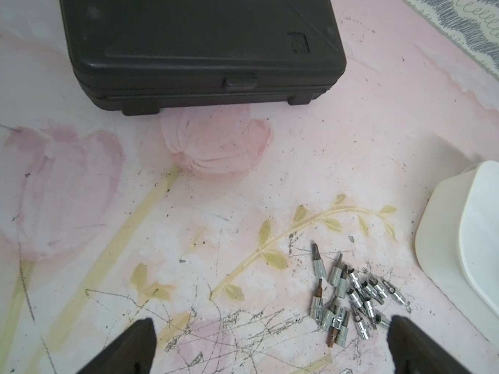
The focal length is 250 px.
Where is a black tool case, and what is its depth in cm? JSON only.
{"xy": [173, 41], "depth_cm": 18.0}
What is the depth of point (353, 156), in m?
0.311
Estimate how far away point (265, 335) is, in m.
0.232
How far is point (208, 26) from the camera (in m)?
0.193
